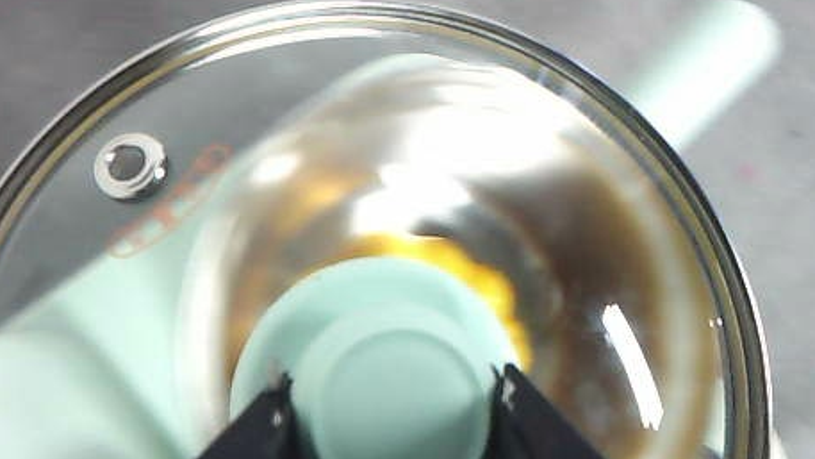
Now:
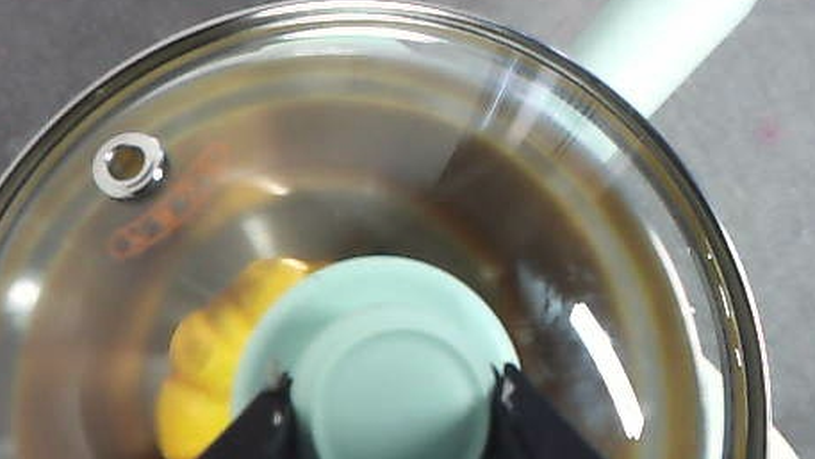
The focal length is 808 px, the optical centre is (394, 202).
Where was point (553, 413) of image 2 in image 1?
on the gripper
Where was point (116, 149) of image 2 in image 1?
moved
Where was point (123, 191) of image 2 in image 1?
moved
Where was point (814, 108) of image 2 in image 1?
[783, 155]
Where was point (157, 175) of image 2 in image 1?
moved
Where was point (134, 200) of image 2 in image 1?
moved
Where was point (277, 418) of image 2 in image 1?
on the gripper
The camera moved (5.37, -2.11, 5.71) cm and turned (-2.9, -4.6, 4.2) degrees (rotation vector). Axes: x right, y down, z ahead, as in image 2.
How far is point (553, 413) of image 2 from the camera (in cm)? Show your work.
In image 1: it moves with the camera, so can't triangulate
Depth ≈ 10.3 cm
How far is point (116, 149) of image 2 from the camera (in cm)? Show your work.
In image 1: it moved, so can't triangulate
Depth ≈ 15.0 cm
